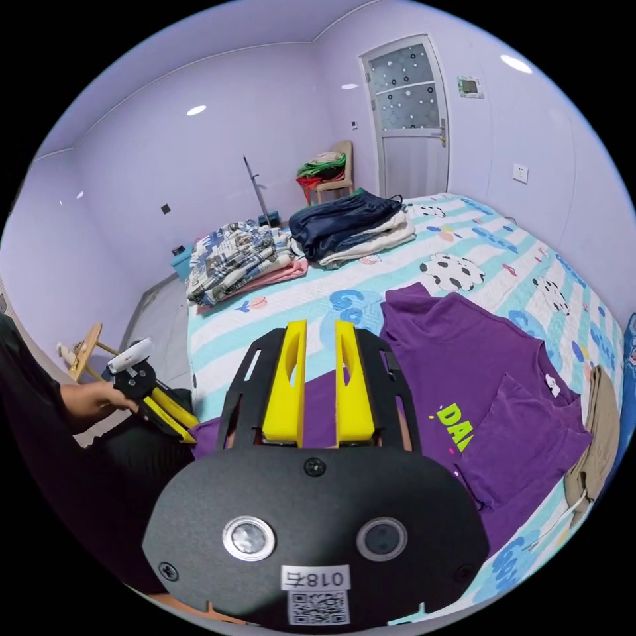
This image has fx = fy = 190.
Depth comparison of pixel (159, 374) and pixel (183, 250): the farther is pixel (183, 250).
The distance separating pixel (229, 273) and pixel (322, 239) is roughly 29.5 cm.
Seen from the camera, pixel (331, 234) lies further off than pixel (244, 417) by about 47.9 cm.
The 3D distance between pixel (331, 234) and pixel (244, 417) comes to 57.6 cm.
In the comparison between pixel (322, 239) and pixel (343, 461), the closer to the camera is pixel (343, 461).
The camera is separated from pixel (229, 273) by 48.2 cm.
